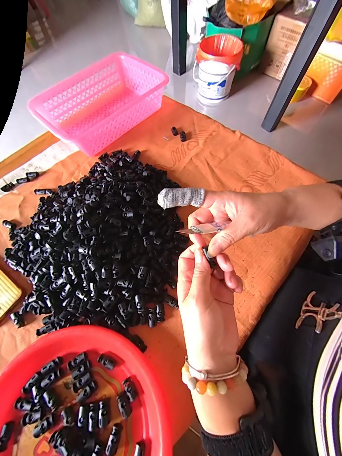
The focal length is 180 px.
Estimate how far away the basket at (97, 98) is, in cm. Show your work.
Endpoints: (53, 134), (151, 64)
Actual size ~ 31.6 cm
Size in pixels = sqrt((151 - 53)**2 + (134 - 64)**2) = 120 px
Depth = focal length * actual size / size in pixels = 180 * 31.6 / 120 = 47.4 cm
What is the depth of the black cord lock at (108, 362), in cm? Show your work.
Endpoints: (98, 357), (115, 366)
Actual size ~ 2.9 cm
Size in pixels = sqrt((115 - 98)**2 + (366 - 357)**2) = 19 px
Depth = focal length * actual size / size in pixels = 180 * 2.9 / 19 = 27.5 cm
